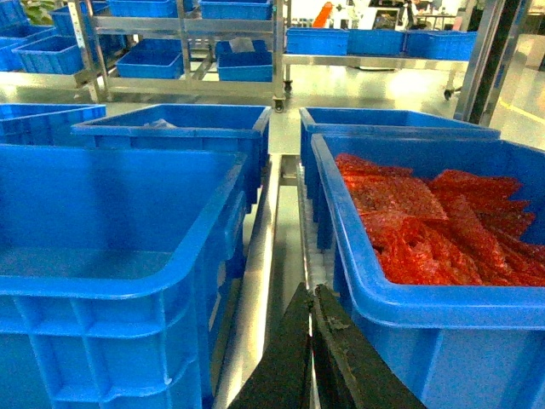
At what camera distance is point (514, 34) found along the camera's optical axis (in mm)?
765

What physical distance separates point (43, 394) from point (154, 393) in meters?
0.068

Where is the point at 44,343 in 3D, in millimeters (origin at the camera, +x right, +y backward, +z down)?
(-126, -180, 71)

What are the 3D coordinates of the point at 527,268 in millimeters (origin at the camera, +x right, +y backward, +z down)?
(270, -369, 63)

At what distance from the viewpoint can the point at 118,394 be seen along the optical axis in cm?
19.5

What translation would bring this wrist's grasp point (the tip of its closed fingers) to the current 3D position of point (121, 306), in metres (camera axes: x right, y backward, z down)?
(-0.090, -0.072, 0.026)

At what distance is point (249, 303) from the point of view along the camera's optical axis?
0.385 metres

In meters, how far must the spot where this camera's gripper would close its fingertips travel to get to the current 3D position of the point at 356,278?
0.089

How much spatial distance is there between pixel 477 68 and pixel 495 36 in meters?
0.072

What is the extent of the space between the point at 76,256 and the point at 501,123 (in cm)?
99.4

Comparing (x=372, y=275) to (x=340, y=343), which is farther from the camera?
(x=372, y=275)

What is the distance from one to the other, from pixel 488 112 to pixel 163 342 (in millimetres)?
960

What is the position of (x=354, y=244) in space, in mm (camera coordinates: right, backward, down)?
(47, -215, 21)

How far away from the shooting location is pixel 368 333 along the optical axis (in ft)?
0.617

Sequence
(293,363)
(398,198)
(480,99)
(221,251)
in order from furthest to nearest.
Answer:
(480,99) > (398,198) > (221,251) > (293,363)

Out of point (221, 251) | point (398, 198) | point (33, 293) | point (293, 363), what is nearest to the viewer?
point (293, 363)

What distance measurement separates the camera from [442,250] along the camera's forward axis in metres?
0.369

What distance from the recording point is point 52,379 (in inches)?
7.47

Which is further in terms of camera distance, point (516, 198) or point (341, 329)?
point (516, 198)

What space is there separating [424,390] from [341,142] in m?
0.478

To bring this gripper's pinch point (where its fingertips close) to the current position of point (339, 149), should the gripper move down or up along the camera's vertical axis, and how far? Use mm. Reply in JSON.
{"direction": "up", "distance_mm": 134}

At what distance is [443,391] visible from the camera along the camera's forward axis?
0.198m

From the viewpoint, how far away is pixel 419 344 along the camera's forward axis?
0.597ft

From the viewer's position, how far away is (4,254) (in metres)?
0.515

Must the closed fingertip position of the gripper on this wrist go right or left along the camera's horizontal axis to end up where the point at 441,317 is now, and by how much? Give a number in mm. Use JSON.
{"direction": "right", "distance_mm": 68}

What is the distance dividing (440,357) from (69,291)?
194mm

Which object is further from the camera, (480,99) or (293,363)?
(480,99)
